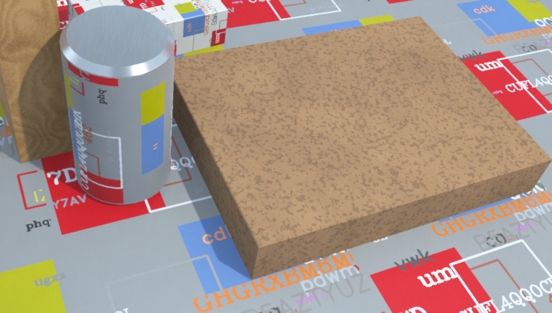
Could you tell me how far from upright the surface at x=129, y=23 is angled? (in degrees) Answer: 90
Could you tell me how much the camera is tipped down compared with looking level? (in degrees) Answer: 47
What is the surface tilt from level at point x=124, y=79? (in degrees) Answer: 87
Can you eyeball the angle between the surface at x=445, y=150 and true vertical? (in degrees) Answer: 90
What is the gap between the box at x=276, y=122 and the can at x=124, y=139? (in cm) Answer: 1.8
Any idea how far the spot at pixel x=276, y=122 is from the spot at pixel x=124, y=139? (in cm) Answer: 11.9
